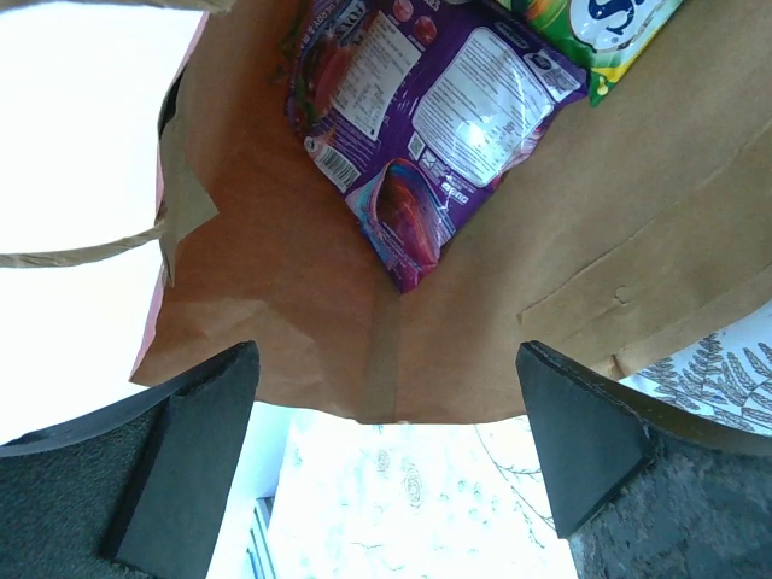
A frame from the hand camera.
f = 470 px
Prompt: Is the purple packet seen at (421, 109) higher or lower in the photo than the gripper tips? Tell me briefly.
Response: The purple packet seen at (421, 109) is higher in the photo.

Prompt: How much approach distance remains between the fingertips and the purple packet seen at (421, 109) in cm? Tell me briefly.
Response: Roughly 16.6 cm ahead of the tips.

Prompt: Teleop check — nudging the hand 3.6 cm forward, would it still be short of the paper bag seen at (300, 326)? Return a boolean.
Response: True

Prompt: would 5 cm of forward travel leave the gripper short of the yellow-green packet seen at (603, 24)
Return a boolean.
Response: True

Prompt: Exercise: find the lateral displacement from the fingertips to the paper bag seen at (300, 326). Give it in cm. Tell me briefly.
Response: Best guess: 4.9 cm left.

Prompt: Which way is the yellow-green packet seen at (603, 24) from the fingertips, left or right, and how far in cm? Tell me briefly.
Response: Just about 8.9 cm right.

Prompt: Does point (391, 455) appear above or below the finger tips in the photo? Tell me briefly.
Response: Point (391, 455) appears below the finger tips in the photo.

